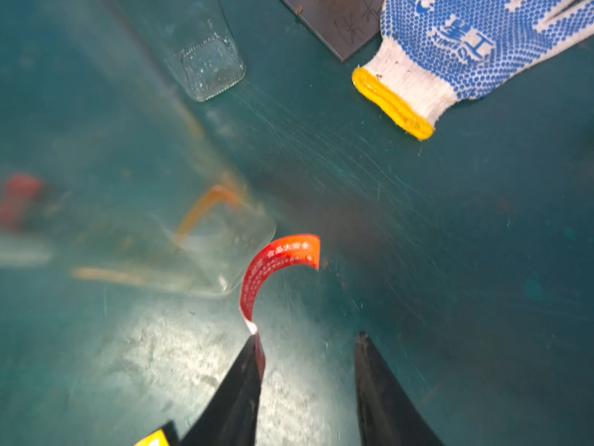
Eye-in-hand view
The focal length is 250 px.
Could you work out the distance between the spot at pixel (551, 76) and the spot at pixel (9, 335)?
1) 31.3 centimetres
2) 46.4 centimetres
2

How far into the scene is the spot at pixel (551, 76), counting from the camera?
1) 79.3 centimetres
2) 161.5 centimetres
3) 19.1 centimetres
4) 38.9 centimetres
3

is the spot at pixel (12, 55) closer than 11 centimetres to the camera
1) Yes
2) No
2

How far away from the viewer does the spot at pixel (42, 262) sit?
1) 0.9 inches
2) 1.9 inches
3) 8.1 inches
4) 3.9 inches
3

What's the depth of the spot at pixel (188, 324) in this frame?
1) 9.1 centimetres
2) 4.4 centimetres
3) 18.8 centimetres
3

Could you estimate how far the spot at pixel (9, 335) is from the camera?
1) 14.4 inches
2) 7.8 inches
2

